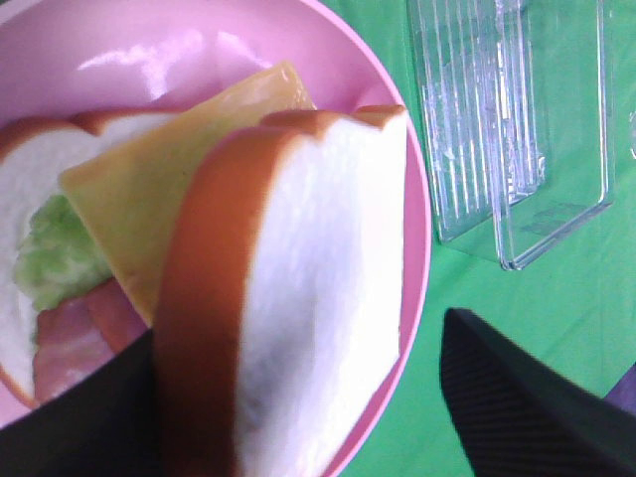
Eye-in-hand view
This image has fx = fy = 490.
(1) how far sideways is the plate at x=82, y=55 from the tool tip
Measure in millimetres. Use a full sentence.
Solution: The sideways correction needed to align the end effector with the plate at x=82, y=55 is 71 mm left.
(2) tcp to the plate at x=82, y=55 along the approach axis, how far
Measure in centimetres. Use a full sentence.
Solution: Along where the gripper points, the separation between its tips and the plate at x=82, y=55 is 5.9 cm.
